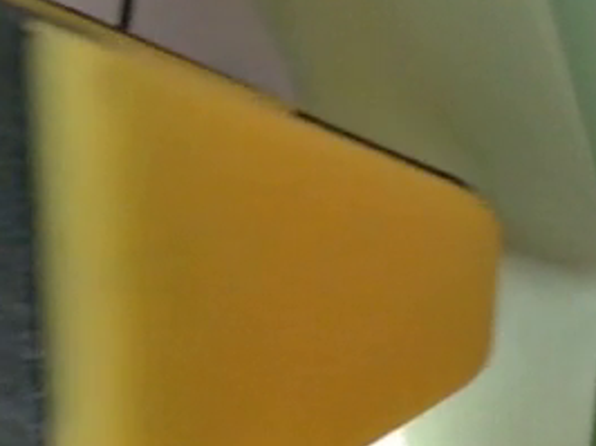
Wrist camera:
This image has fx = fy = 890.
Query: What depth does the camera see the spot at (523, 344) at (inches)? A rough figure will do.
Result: 4 in from the camera.
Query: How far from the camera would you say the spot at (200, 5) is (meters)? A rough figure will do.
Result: The depth is 0.13 m.
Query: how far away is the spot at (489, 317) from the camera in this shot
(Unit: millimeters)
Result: The camera is 74 mm from the spot at (489, 317).
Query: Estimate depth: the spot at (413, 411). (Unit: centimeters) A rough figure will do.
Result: I'd say 7 cm.
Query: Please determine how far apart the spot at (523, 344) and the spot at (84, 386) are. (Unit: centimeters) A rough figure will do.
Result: Estimated: 6 cm.
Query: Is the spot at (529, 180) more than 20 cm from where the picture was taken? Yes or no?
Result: no
